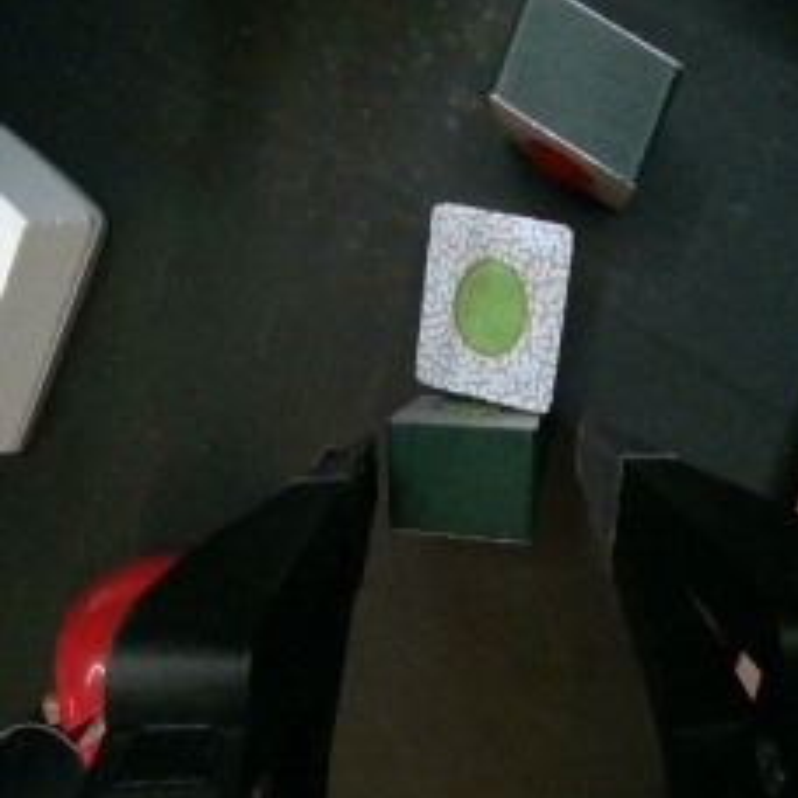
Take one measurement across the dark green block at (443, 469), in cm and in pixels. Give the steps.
Actual size ~ 3.5 cm
Endpoints: (390, 469), (537, 469)
Apparent size = 537 - 390 = 147 px
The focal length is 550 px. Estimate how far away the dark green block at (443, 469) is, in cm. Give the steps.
Depth = focal length * actual size / apparent size = 550 * 3.5 / 147 = 13.1 cm
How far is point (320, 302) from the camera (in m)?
0.172
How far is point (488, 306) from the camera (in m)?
0.137
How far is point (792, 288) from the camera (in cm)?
14.2
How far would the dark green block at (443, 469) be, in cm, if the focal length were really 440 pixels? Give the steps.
Depth = focal length * actual size / apparent size = 440 * 3.5 / 147 = 10.5 cm
